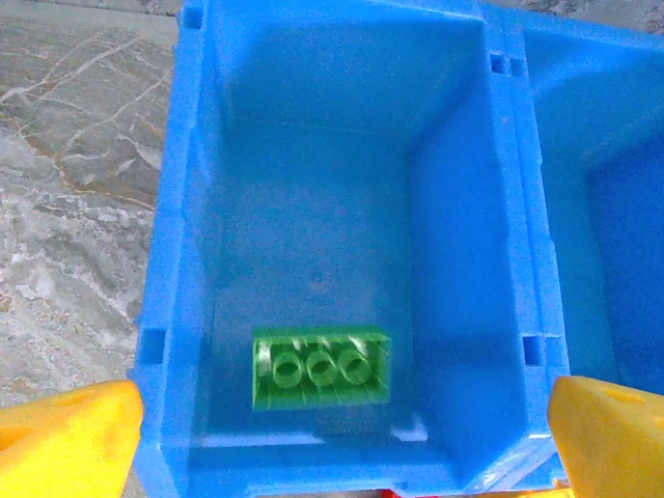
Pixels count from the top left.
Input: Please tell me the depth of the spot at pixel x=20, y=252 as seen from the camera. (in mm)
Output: Around 238 mm.
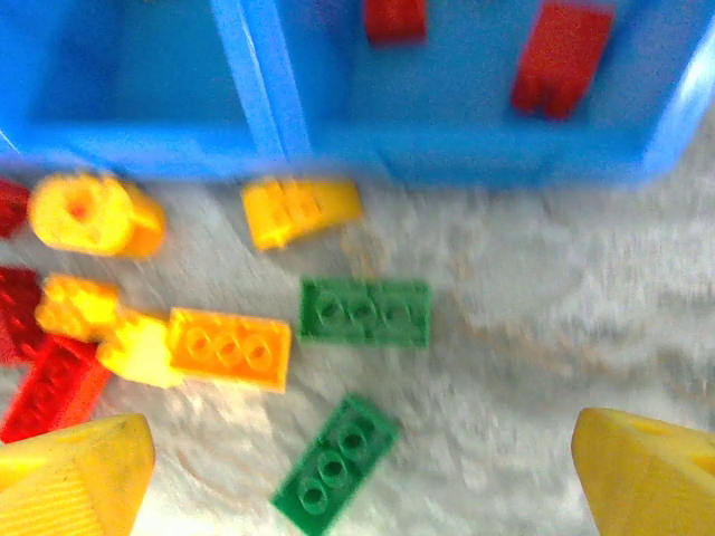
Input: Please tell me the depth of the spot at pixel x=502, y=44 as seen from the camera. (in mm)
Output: Around 231 mm.
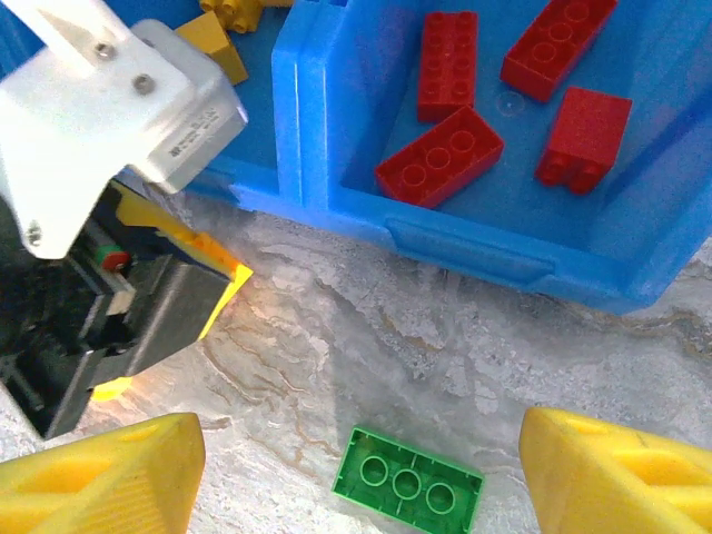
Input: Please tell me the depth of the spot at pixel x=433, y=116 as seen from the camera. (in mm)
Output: Around 254 mm.
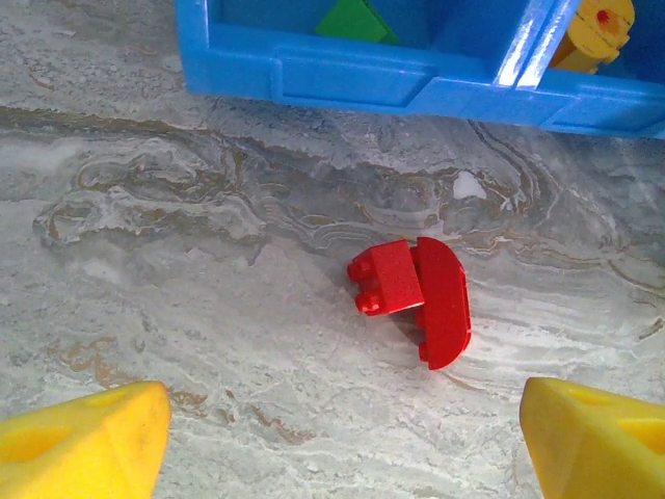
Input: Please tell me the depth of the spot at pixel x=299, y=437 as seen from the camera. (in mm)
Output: Around 194 mm.
